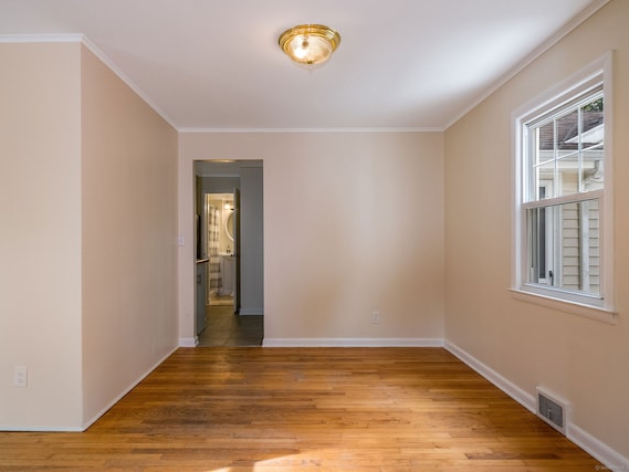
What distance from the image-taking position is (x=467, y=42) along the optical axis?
7.74 ft

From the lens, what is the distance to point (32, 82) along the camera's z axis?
2154 millimetres

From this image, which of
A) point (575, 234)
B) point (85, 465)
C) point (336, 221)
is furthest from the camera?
point (336, 221)

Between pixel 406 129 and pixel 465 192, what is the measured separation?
105 cm

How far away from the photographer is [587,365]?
6.82 ft

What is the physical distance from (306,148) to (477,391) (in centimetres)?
291

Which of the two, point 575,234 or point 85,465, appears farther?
point 575,234

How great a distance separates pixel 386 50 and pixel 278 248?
7.71ft

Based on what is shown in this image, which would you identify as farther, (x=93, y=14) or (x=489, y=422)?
(x=489, y=422)

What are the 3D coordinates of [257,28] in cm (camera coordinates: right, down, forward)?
(-35, -126, 215)

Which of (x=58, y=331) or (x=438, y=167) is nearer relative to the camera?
(x=58, y=331)

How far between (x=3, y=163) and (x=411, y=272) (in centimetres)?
376

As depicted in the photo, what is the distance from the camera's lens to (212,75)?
275 cm

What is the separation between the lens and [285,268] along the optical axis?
4.09 meters

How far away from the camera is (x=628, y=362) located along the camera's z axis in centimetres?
182

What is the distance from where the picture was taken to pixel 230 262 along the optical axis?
809 cm

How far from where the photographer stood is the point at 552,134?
8.25 feet

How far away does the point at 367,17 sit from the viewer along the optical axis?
6.78 ft

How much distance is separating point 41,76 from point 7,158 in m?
0.55

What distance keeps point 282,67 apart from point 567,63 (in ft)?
6.02

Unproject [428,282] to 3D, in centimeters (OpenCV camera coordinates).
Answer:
(131, 54, 417)

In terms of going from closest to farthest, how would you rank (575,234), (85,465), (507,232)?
1. (85,465)
2. (575,234)
3. (507,232)

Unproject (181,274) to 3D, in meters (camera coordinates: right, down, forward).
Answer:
(-1.54, 0.45, 4.05)
